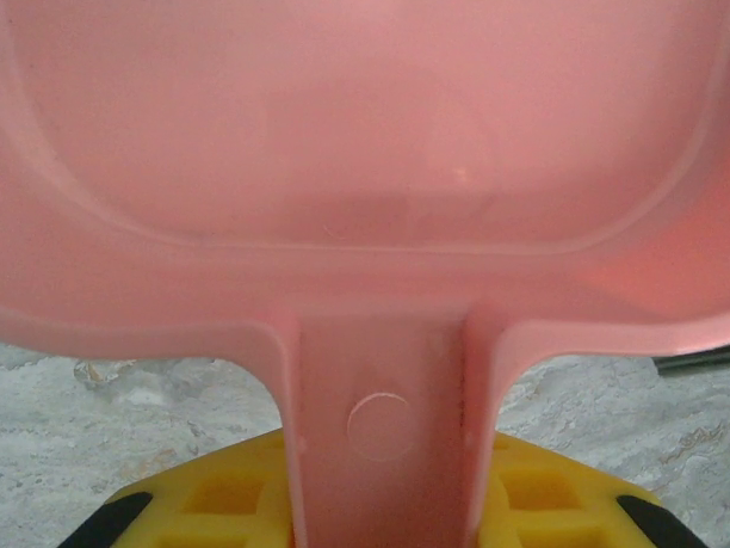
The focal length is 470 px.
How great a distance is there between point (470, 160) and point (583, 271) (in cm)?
2.8

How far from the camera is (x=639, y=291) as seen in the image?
6.9 centimetres

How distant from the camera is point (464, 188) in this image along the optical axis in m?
0.086

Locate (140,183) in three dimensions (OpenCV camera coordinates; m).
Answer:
(-0.040, -0.016, 0.085)

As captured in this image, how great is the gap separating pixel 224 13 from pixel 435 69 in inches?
1.43

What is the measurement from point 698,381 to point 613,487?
39.6cm

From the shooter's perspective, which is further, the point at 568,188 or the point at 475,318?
the point at 568,188

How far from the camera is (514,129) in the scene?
0.274 ft

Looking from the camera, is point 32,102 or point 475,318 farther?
point 32,102

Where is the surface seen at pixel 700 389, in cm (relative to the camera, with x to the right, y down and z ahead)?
(27.6, 9.5, 37.4)

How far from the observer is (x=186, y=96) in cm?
8.1

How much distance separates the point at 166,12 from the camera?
77 millimetres

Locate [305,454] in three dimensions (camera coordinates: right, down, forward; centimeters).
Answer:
(-0.8, 2.3, 6.0)

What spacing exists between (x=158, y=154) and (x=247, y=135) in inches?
0.64

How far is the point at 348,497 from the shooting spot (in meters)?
0.062

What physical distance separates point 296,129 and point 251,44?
1.5 centimetres

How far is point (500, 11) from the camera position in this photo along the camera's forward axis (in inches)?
3.06

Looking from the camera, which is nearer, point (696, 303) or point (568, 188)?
point (696, 303)

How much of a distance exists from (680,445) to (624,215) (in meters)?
0.372

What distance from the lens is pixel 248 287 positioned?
0.067 meters

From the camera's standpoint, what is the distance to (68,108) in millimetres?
81
